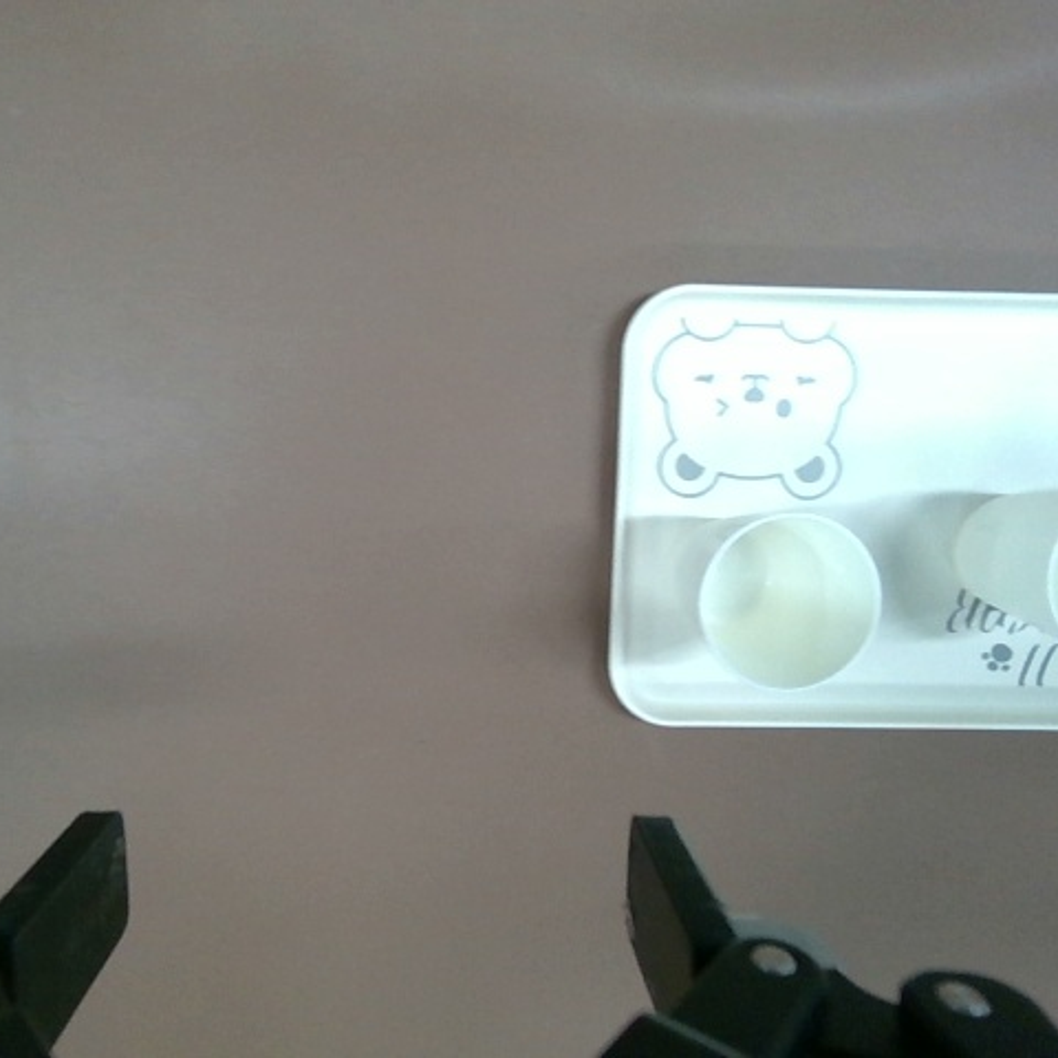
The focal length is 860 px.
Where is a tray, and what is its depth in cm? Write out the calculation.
Location: (911, 406)
Endpoints: (867, 726), (873, 292)
Size in pixels = √((873 - 867)² + (726 - 292)²) = 434 px
True size ≈ 22.2 cm
Distance = focal length × true size / size in pixels = 860 × 22.2 / 434 = 44.0 cm
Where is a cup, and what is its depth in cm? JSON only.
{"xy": [1043, 556], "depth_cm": 36.1}
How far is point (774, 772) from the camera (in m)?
0.453
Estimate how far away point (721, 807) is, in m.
0.455
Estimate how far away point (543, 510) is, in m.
0.436
